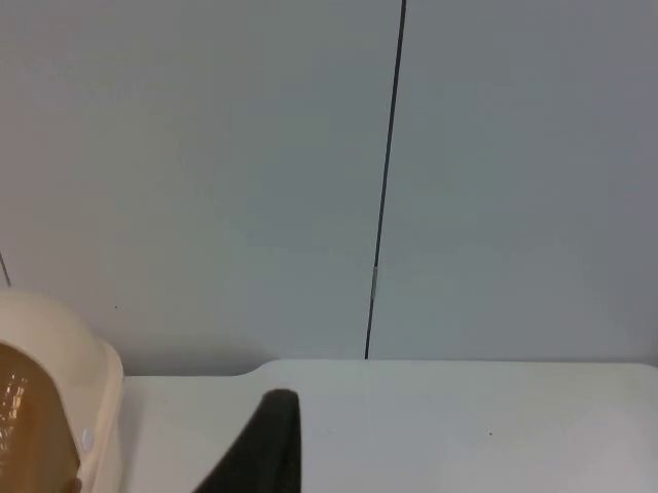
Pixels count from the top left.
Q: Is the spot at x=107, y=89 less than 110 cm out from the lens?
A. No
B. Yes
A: B
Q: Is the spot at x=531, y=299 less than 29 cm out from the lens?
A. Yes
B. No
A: B
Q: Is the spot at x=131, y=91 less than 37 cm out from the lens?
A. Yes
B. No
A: B
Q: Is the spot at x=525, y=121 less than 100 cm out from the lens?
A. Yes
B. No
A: A
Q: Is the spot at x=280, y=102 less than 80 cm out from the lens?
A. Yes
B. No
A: A
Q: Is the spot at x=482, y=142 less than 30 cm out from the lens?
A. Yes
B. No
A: B
